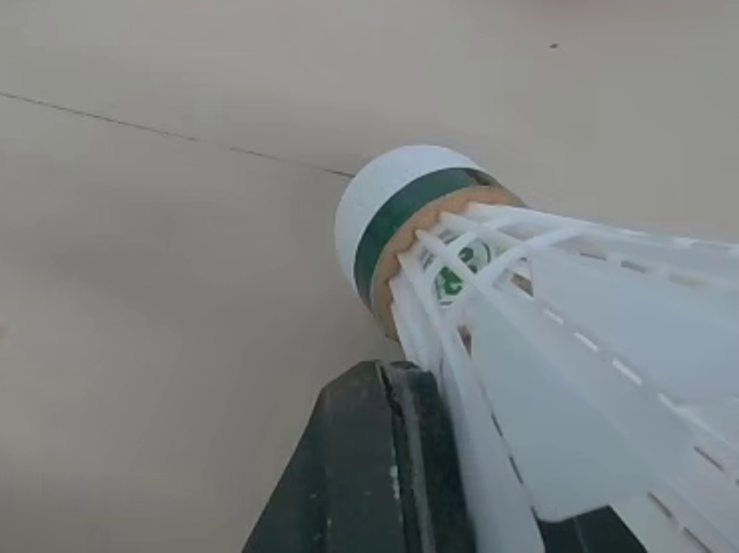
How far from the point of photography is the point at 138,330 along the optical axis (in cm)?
12.6

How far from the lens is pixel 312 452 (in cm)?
7.1

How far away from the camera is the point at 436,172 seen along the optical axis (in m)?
0.116

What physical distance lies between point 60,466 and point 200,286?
0.038 metres

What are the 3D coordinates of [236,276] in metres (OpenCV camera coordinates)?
(-0.023, 0.000, 0.134)

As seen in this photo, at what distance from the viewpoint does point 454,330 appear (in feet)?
0.295

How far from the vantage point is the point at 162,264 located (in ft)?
0.451

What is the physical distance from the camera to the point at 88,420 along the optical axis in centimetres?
11.4

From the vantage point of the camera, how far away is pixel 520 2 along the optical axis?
198 millimetres

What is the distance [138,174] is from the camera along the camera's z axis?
0.518 feet

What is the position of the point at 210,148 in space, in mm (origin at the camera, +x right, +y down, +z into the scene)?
(-32, -26, 162)

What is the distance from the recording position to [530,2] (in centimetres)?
19.8

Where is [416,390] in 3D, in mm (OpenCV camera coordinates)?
(5, 11, 78)

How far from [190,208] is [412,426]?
0.090 meters

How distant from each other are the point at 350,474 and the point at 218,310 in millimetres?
68

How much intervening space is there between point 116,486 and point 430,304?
0.048 meters
